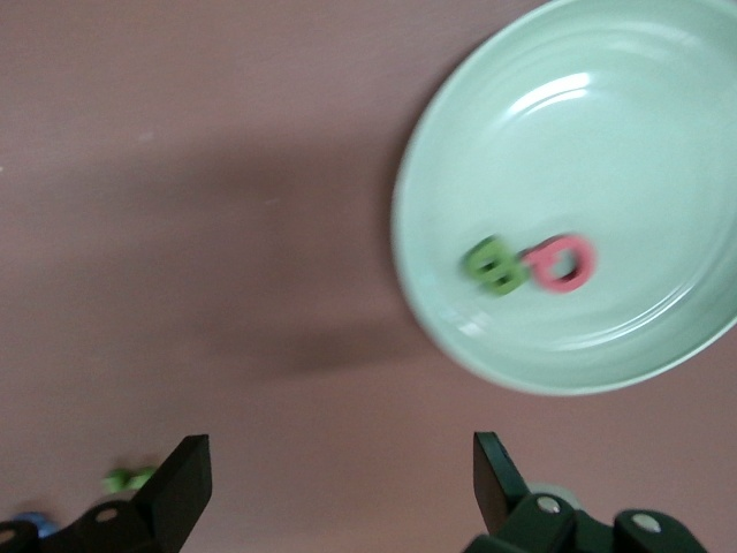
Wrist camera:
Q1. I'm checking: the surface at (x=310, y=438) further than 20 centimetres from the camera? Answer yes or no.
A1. Yes.

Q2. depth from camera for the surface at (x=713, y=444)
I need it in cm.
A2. 29.3 centimetres.

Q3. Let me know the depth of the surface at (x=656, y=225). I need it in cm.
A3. 23.8 centimetres.

